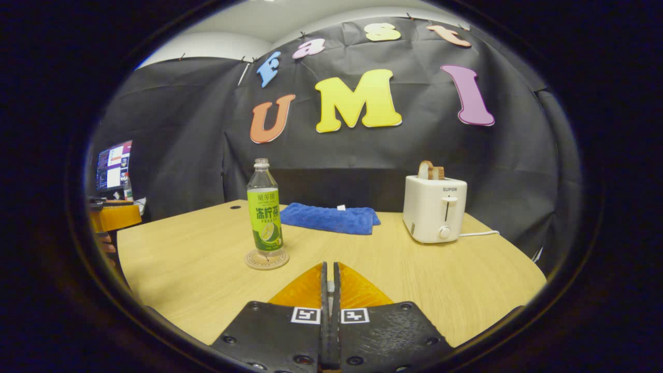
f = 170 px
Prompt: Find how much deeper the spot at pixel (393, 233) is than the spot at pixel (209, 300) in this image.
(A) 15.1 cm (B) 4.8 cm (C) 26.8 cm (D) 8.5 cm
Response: (C)

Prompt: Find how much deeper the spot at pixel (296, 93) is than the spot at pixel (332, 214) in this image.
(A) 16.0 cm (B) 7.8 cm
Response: (A)

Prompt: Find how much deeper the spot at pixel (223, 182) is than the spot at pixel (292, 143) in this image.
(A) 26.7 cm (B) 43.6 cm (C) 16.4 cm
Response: (A)

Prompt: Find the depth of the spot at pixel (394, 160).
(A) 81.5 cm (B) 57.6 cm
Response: (B)

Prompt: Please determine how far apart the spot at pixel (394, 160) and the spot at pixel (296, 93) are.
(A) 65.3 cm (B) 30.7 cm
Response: (A)

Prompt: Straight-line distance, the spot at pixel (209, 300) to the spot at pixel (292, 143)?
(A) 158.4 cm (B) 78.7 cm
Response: (B)

